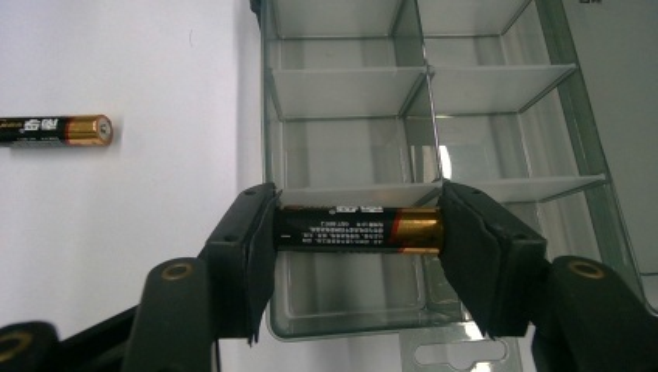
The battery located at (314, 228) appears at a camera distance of 3.3 inches.
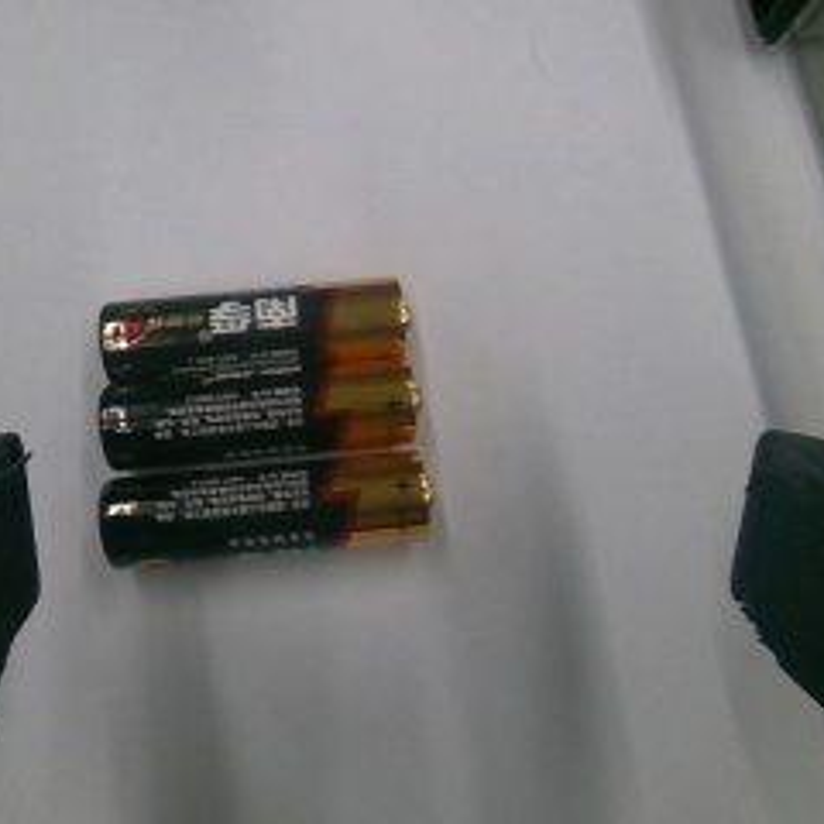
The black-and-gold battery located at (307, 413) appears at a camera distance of 4.5 inches.
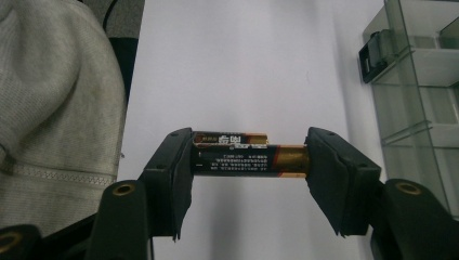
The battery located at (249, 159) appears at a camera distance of 3.2 inches.
